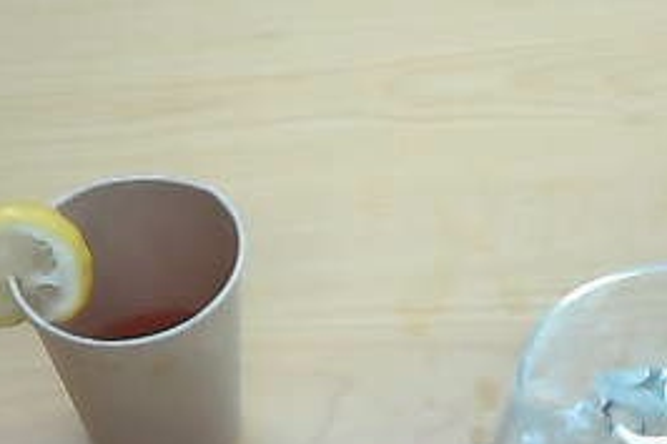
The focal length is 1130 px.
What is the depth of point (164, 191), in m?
0.386
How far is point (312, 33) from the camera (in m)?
0.612
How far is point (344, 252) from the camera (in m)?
0.493
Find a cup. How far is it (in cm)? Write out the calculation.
Position in the image: (146, 359)
Endpoints: (32, 327), (235, 333)
Size in the image = √((235 - 32)² + (333 - 327)²) = 203 px
True size ≈ 6.2 cm
Distance from the camera = focal length × true size / size in the image = 1130 × 6.2 / 203 = 34.5 cm
